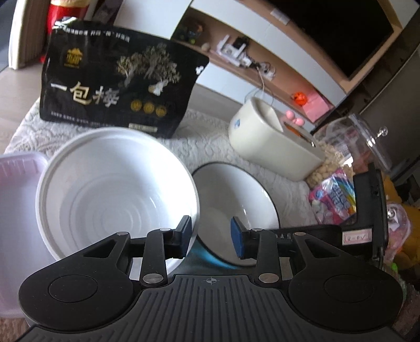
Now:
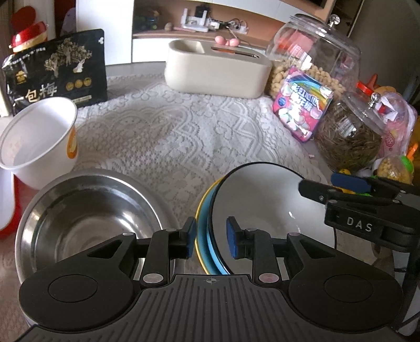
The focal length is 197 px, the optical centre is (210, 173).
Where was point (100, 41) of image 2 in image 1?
[197, 71]
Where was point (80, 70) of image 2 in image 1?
[158, 93]
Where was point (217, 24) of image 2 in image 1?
[249, 61]
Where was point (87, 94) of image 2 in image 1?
[152, 125]
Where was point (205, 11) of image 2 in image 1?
[244, 45]
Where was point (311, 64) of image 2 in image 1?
[351, 166]
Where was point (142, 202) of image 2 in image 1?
hidden
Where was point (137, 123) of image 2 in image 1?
hidden
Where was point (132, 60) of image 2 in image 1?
hidden
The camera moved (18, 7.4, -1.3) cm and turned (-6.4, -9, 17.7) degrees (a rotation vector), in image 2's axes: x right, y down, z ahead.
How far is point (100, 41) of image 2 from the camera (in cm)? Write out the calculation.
Match in image 1: (197, 71)
Lens distortion: too large to triangulate
Depth by eye ≈ 26.7 cm
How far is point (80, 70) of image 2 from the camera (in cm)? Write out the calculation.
Match in image 1: (158, 93)
Lens distortion: too large to triangulate
Depth by eye ≈ 28.2 cm
